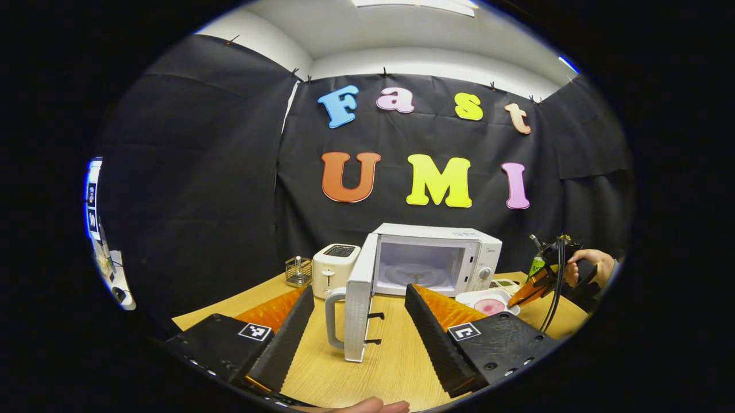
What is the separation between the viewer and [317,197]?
0.925 meters

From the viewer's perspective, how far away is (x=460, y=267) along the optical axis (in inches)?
19.47

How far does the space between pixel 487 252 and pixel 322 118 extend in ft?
3.625

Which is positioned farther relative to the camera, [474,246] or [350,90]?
[350,90]

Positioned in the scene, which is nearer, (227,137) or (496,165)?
(227,137)

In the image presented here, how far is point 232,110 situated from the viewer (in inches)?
24.21

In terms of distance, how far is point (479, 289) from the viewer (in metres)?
0.447

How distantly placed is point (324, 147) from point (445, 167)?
0.661m

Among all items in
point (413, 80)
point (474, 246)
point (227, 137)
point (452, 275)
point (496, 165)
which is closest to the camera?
point (474, 246)

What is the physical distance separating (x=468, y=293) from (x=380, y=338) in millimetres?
313

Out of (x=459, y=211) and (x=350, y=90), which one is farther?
(x=350, y=90)

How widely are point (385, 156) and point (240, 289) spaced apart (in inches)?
43.74

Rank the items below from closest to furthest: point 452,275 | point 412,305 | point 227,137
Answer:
1. point 412,305
2. point 452,275
3. point 227,137

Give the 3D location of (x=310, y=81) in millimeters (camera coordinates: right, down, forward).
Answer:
(-393, -1033, 959)

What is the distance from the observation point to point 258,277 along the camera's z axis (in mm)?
810

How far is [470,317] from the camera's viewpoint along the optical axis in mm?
77

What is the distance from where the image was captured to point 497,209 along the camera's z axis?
0.782 meters

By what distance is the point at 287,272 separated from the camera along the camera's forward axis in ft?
1.792

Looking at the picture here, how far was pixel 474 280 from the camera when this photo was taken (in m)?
0.448

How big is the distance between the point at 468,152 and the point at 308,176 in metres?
0.878

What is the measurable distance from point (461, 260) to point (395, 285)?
0.227 m

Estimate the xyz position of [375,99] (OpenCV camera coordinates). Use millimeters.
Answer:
(58, -756, 931)

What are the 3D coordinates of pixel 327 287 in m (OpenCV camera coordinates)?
(-0.109, 0.255, 0.477)
